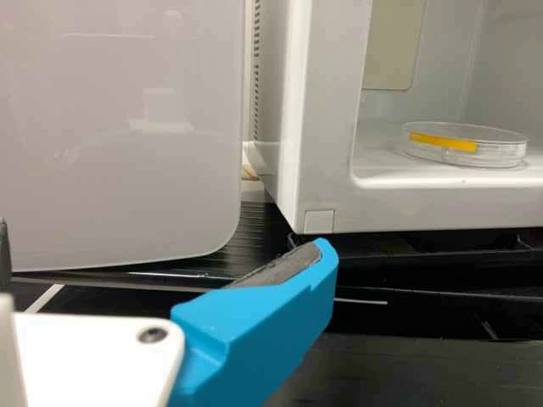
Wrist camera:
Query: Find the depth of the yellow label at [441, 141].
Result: 0.288 m
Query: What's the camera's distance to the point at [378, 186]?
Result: 0.227 m
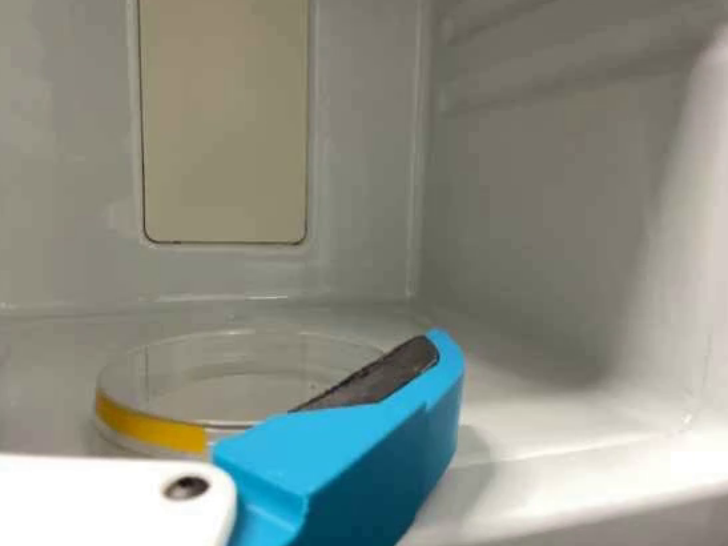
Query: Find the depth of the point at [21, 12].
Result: 0.296 m
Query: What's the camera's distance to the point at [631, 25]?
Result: 0.224 m
